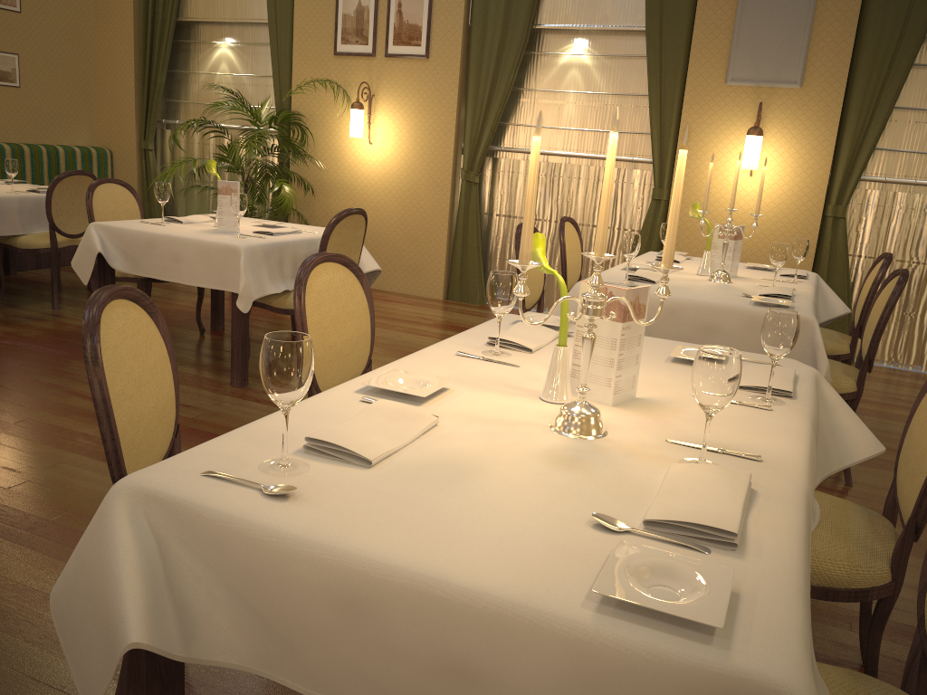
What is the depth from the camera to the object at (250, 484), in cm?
127.4
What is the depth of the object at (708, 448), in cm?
160.4
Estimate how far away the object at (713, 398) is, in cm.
148.8
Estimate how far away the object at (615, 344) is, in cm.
184.6
